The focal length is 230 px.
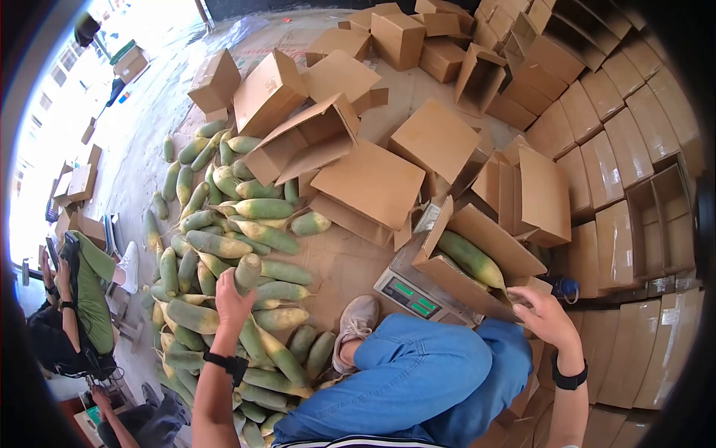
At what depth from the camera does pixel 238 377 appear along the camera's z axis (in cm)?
34.3

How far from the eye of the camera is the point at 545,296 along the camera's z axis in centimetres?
26.2

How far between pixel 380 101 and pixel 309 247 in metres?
0.59

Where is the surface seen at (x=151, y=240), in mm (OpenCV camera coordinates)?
(-815, 52, 610)

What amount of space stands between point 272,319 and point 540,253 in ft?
3.30

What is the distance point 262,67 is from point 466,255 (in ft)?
2.93

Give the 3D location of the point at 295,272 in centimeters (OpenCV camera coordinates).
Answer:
(-19.1, 13.3, 64.3)

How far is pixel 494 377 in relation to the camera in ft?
0.83

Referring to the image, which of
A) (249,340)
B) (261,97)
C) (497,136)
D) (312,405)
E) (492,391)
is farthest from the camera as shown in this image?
(497,136)

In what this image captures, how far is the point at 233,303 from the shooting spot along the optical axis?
387 mm

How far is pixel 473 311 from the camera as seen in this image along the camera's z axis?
23.12 inches

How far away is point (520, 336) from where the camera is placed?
30.1 centimetres

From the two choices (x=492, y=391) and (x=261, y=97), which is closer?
(x=492, y=391)

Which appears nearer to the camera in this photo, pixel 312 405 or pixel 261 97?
pixel 312 405

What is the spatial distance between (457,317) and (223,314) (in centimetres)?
62.3

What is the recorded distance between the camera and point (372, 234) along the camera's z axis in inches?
26.83

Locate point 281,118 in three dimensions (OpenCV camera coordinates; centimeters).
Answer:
(-28.0, -38.4, 71.5)

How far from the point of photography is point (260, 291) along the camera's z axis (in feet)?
1.97

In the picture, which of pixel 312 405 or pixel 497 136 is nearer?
pixel 312 405

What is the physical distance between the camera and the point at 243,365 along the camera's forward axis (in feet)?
1.19

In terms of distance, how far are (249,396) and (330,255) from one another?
0.55m

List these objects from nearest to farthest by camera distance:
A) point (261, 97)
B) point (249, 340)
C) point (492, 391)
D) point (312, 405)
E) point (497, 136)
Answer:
point (492, 391) → point (312, 405) → point (249, 340) → point (261, 97) → point (497, 136)

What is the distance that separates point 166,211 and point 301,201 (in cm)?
60.2
